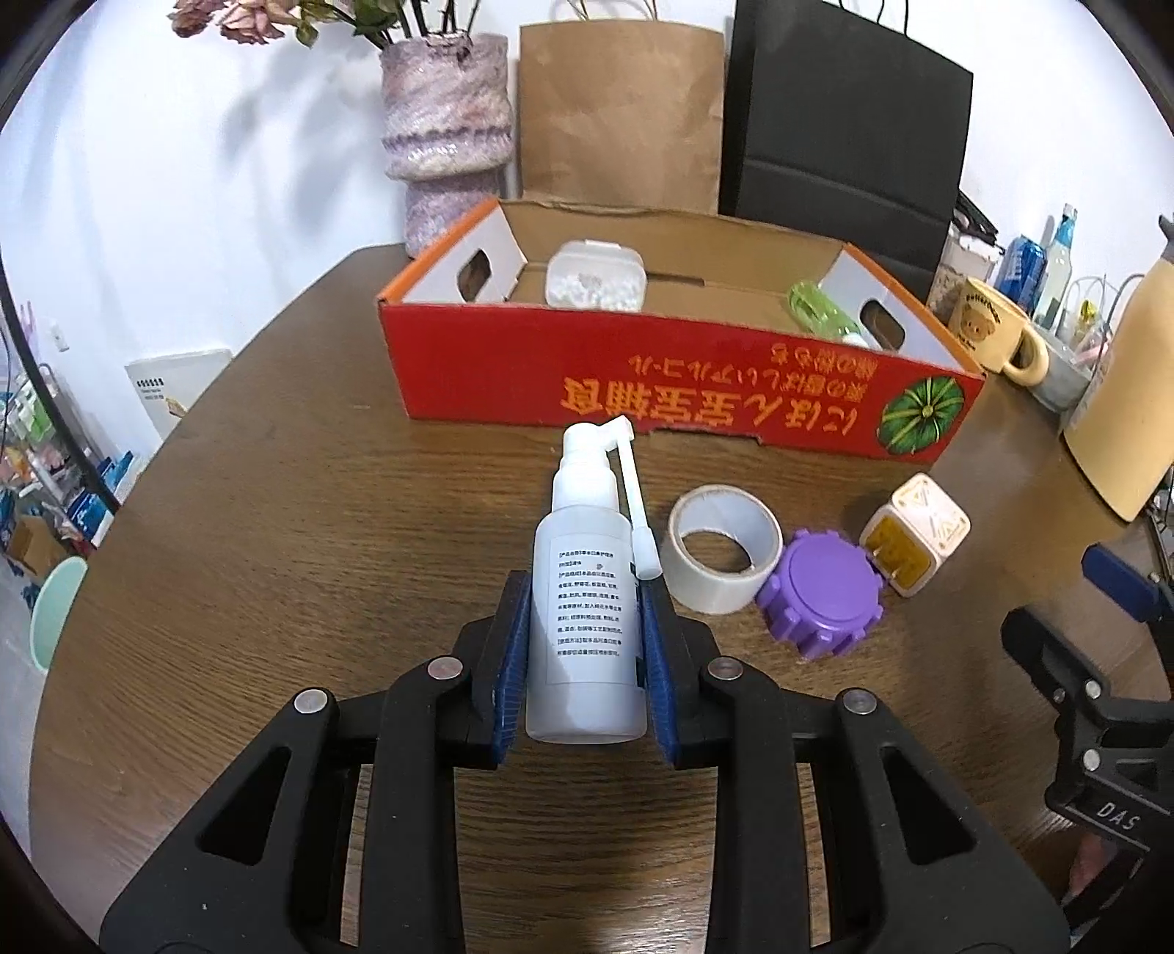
<question>Which of the purple lid or the white spray bottle @ 585,693 could the wrist camera touch with a longer straight move?
Options: the purple lid | the white spray bottle</question>
<answer>the purple lid</answer>
<question>If a flashlight at the purple lid were aimed straight at the white spray bottle @ 585,693, which way across the photo would its beam point, right or left?
Options: left | right</question>
<answer>left</answer>
<question>Suppose you trimmed away the right half of the picture. Would most of the purple lid remain?
Options: no | yes</question>
<answer>no</answer>
<question>In a depth map where nearer surfaces are rendered brighter, which of the white spray bottle @ 585,693 or the purple lid would appear brighter?
Options: the purple lid | the white spray bottle</question>
<answer>the white spray bottle</answer>
